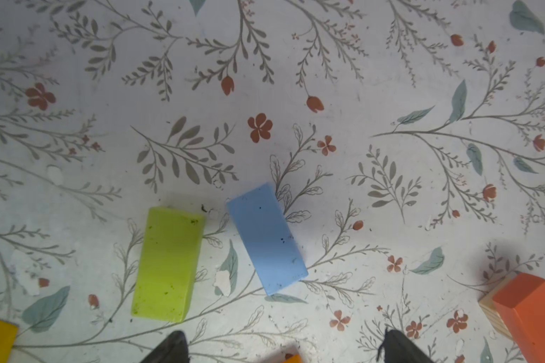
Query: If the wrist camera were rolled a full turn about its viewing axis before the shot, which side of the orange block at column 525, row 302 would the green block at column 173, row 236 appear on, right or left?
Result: left
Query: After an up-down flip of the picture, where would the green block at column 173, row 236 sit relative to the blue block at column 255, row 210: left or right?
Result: left
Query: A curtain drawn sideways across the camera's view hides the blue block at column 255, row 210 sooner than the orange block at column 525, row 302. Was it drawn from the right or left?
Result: left
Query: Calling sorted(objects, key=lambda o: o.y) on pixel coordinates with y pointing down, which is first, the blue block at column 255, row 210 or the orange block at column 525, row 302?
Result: the blue block
